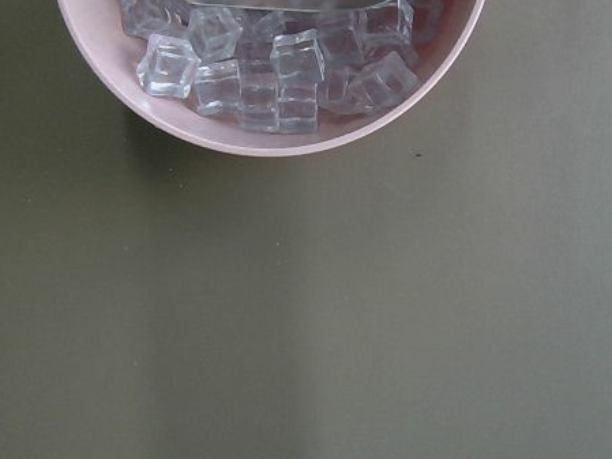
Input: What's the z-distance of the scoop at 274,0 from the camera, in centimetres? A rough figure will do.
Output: 30 cm
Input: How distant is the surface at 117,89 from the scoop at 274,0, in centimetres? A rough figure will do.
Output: 8 cm
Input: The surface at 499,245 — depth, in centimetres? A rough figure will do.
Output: 37 cm
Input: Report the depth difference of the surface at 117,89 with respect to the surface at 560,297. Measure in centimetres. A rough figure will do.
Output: -8 cm
